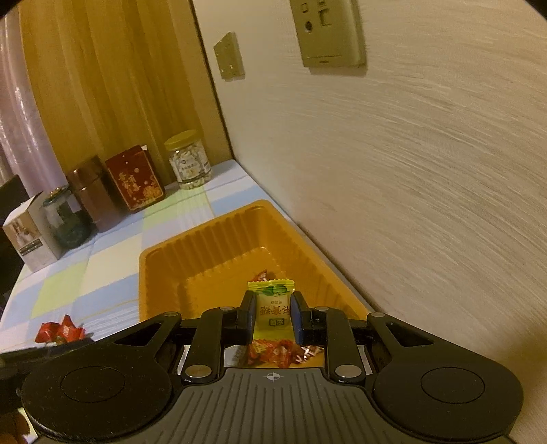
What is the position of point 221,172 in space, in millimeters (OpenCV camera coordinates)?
(-139, -175, 681)

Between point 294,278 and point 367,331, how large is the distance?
239 mm

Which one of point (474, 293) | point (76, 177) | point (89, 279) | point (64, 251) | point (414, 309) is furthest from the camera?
point (64, 251)

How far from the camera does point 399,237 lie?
19.1cm

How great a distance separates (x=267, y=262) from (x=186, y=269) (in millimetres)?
126

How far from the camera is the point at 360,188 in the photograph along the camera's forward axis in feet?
0.72

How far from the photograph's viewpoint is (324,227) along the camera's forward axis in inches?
13.12

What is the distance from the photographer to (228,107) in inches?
22.20

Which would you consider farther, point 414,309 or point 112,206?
point 112,206

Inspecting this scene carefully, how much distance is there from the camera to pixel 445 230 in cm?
14.0

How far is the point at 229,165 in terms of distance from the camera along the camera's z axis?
709 mm

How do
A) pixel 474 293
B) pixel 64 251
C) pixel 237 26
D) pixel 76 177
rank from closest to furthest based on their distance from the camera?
pixel 474 293 < pixel 237 26 < pixel 76 177 < pixel 64 251

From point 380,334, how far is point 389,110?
143 mm

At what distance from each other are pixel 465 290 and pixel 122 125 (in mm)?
770

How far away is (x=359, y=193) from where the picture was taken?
225mm

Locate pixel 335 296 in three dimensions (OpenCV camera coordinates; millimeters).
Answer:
(61, 57, 234)

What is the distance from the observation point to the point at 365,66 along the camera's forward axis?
141 millimetres

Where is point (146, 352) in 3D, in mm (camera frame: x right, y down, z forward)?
(-35, 33, 60)

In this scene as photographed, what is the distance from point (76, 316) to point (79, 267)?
0.592 feet

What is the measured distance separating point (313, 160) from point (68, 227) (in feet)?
2.15

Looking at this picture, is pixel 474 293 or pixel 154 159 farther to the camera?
pixel 154 159

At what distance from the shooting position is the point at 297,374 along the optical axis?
2.25 inches
